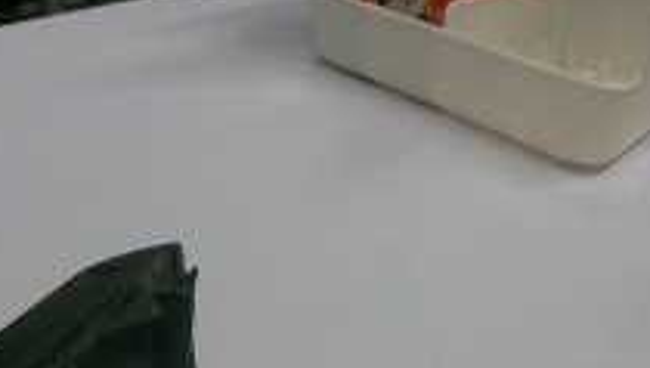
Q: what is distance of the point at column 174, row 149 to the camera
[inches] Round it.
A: roughly 14 in
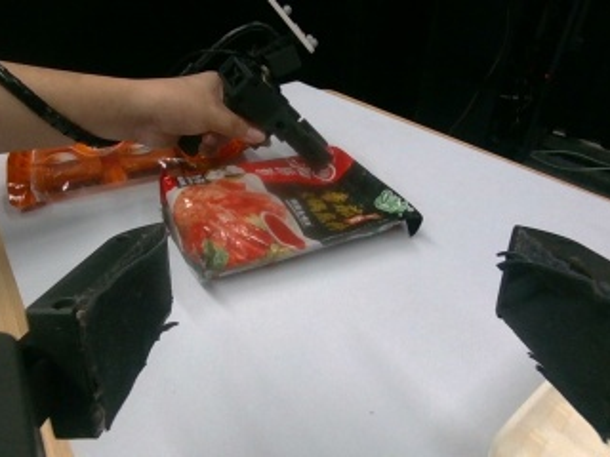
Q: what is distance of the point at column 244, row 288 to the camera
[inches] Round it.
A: roughly 13 in
